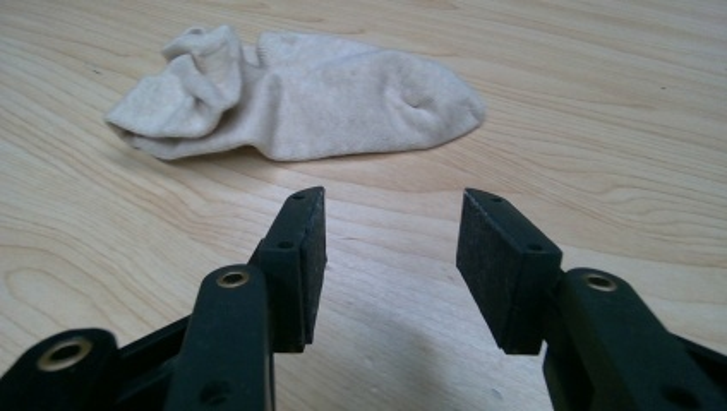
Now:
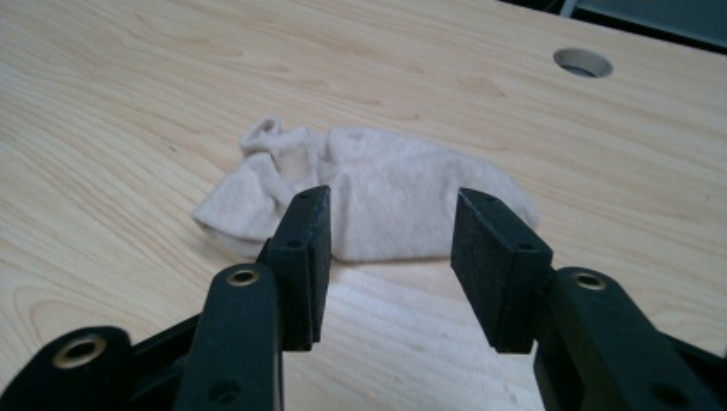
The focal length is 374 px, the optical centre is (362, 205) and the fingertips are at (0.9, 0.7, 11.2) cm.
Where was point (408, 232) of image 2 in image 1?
[343, 126]
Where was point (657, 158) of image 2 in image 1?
[613, 56]
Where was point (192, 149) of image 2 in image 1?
[118, 71]
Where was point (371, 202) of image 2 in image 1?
[303, 101]
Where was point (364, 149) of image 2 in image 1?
[297, 52]
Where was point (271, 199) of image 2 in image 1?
[191, 97]
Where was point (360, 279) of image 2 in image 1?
[294, 178]
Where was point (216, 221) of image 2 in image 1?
[131, 122]
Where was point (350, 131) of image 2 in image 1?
[283, 35]
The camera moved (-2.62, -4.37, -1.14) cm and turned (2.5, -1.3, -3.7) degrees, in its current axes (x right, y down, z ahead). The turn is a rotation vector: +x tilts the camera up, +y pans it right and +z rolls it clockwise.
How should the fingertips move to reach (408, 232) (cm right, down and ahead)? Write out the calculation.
Same point in image 1: (343, 126)
Lens distortion: small
With the camera's turn undone = (343, 126) rotated by (-2.5, 1.3, 3.7) degrees = (356, 142)
Parallax in y = 142 − 232 = -90 px
Pixels from centre = 142 − 205 = -63 px
Depth = (focal length × move down − pixels from centre × move ahead) ÷ parallax = (374 × (-4.37) − (-63) × (-1.14)) ÷ (-90) = (-1634.38 − 71.82) ÷ (-90) = -1706.2 ÷ (-90) = 19.0 cm
Right of the camera = (x − centre x) × depth ÷ focal length = (408 − 362) × 19.0 ÷ 374 = 2.3 cm
Down from the camera = (y − centre y) × depth ÷ focal length = (232 − 205) × 19.0 ÷ 374 = 1.4 cm
Offset = (right, down, depth) − fingertips = (2.3, 1.4, 19.0) − (0.9, 0.7, 11.2) = (1.4, 0.7, 7.8) cm
If I closed now, would that point be between the fingertips? no
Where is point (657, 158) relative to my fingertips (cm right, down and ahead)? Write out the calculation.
Same point in image 1: (613, 56)
Lens distortion: small
With the camera's turn undone = (613, 56) rotated by (-2.5, 1.3, 3.7) degrees = (630, 89)
Parallax in y = 89 − 158 = -69 px
Pixels from centre = 89 − 205 = -116 px
Depth = (focal length × move down − pixels from centre × move ahead) ÷ parallax = (374 × (-4.37) − (-116) × (-1.14)) ÷ (-69) = (-1634.38 − 132.24) ÷ (-69) = -1766.62 ÷ (-69) = 25.6 cm
Right of the camera ≈ 20.4 cm
Down from the camera ≈ -3.2 cm
Offset = (right, down, depth) − fingertips = (20.4, -3.2, 25.6) − (0.9, 0.7, 11.2) = (19.5, -3.9, 14.4) cm
If I closed now, would that point be between the fingertips? no
